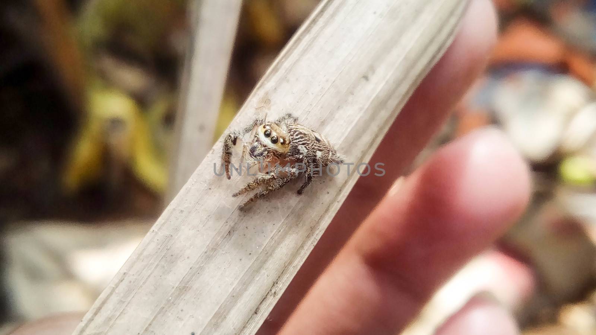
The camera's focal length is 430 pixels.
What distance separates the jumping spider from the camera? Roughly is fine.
approximately 68 millimetres
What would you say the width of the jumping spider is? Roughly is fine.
approximately 11 millimetres
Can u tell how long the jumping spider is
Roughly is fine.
approximately 18 millimetres
